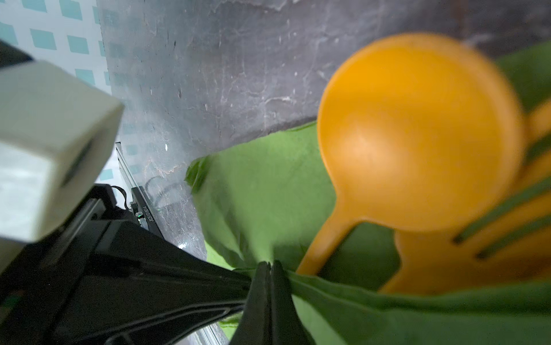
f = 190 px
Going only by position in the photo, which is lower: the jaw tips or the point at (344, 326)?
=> In the photo, the point at (344, 326) appears lower than the jaw tips.
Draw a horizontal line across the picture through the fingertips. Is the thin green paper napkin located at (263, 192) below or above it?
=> The thin green paper napkin located at (263, 192) appears above the fingertips in the picture.
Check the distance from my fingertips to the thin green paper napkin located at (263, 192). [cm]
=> Measured at the fingertips, my distance to the thin green paper napkin is 3.8 cm.
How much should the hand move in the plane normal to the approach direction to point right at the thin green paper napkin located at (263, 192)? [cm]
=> The in-plane displacement from the gripper axis to the thin green paper napkin located at (263, 192) amounts to 0.3 cm left and 3.3 cm up.
